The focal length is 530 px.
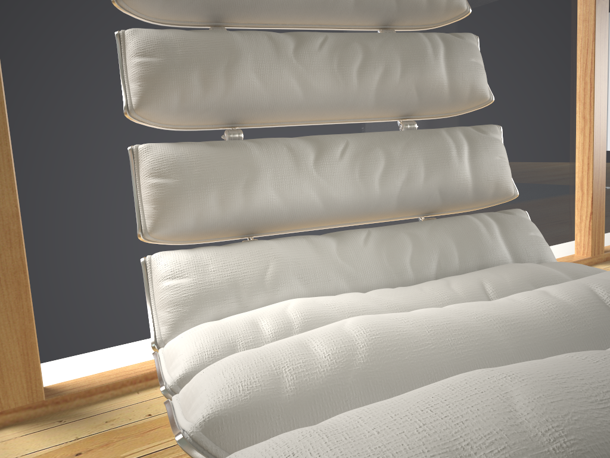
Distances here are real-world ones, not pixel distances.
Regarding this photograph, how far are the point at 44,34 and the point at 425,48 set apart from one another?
0.72 metres

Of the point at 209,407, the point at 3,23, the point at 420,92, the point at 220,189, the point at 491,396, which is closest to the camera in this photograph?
the point at 491,396

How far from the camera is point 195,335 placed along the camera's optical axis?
498mm

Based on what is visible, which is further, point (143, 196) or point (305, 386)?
point (143, 196)

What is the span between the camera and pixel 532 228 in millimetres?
745

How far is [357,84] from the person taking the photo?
75 centimetres

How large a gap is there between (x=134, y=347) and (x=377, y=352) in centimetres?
92

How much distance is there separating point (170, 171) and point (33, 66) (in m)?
0.56

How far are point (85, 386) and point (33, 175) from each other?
0.45 meters

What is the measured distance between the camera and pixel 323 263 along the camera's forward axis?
2.05 feet

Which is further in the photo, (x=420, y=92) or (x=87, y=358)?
(x=87, y=358)

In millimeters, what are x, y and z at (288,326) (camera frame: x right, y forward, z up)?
(-16, 499, -107)

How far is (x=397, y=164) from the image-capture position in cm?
72

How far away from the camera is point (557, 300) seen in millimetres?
430

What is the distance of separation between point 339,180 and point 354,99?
138mm

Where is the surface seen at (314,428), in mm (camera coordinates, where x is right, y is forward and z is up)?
(4, 236, -96)

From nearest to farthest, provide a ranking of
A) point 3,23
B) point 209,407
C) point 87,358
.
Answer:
point 209,407
point 3,23
point 87,358

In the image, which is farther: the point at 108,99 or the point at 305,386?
the point at 108,99

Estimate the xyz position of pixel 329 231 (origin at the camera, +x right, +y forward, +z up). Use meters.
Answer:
(0.06, 1.37, -0.05)

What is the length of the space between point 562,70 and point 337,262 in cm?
152

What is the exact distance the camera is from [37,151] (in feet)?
3.35

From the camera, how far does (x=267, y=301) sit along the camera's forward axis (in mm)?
588

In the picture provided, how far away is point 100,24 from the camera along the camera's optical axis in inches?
41.7
